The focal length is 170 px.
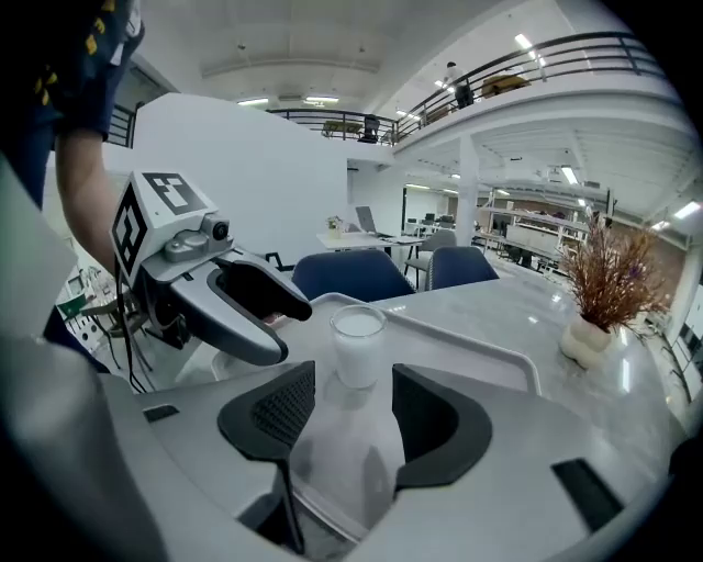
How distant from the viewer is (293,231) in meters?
2.54

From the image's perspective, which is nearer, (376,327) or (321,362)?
(376,327)

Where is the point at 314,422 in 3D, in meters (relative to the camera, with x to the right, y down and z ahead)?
(-0.039, 0.143, 0.138)

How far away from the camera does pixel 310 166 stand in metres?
2.25

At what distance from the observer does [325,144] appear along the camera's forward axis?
2207 mm

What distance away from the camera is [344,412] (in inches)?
5.88

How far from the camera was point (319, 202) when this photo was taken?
2529mm

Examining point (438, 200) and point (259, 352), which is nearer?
point (259, 352)

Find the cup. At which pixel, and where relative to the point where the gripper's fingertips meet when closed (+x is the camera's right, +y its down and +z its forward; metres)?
(357, 344), offset (0.011, 0.004, 0.040)

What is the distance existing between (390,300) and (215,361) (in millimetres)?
362

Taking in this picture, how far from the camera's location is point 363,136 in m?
3.67

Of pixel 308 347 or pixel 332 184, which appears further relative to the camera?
pixel 332 184

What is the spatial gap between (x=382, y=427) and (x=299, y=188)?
284.8 centimetres

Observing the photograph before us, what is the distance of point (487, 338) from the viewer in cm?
24.4

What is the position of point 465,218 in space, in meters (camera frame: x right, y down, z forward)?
(1.827, -1.036, 2.299)

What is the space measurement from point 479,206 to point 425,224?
13.340ft

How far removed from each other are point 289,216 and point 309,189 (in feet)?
1.77

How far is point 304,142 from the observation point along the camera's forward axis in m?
2.06
